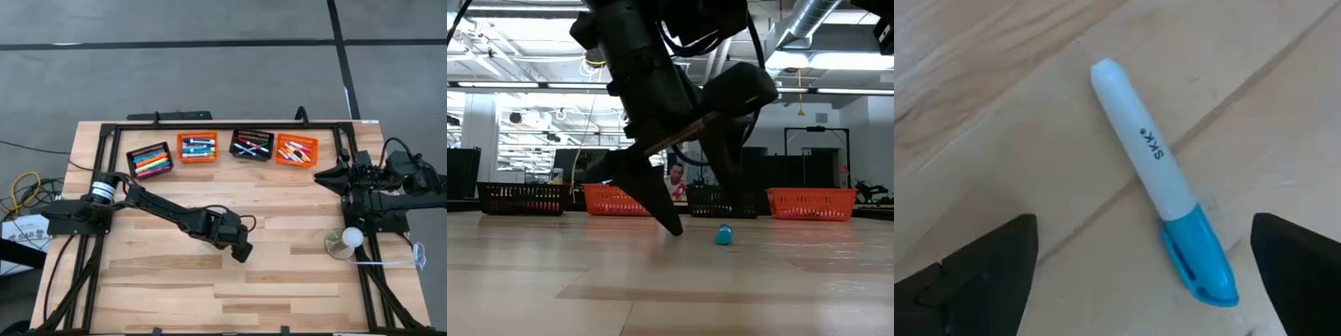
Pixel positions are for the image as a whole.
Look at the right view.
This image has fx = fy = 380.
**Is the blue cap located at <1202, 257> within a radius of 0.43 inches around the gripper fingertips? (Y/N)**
N

